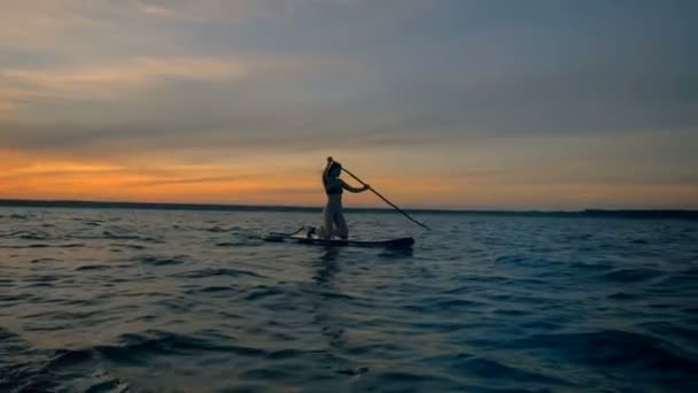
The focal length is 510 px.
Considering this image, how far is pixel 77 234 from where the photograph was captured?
1103 inches

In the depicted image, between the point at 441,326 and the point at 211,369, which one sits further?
the point at 441,326

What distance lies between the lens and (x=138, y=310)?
841cm

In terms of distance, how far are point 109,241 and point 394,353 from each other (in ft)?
68.9

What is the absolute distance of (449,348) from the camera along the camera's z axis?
6.39m

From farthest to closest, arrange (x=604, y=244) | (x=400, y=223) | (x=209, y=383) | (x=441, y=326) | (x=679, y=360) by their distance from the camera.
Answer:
(x=400, y=223) > (x=604, y=244) > (x=441, y=326) > (x=679, y=360) > (x=209, y=383)

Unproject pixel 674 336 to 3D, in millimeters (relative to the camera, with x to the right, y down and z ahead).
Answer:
(4474, 1917, 7070)

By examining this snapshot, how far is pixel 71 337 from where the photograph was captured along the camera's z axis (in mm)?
6602

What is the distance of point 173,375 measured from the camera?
5.25 m

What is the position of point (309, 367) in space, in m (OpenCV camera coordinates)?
(-0.43, 1.85, 5.59)

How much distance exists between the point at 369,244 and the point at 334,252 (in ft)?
5.59

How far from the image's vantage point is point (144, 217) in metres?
72.1

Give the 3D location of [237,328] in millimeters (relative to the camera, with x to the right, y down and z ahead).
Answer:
(-1603, 1883, 7367)

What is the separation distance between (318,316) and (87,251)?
14.2 meters

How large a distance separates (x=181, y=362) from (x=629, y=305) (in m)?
7.96

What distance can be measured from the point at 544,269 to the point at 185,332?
38.1 feet

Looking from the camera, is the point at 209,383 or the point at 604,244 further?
the point at 604,244

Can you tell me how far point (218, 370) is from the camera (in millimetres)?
5418

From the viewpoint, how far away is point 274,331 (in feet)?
23.6

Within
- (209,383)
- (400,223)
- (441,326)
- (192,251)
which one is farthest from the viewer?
(400,223)

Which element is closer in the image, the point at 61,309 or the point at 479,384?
the point at 479,384

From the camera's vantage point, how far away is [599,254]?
20109 millimetres

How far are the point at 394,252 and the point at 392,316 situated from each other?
36.7 ft
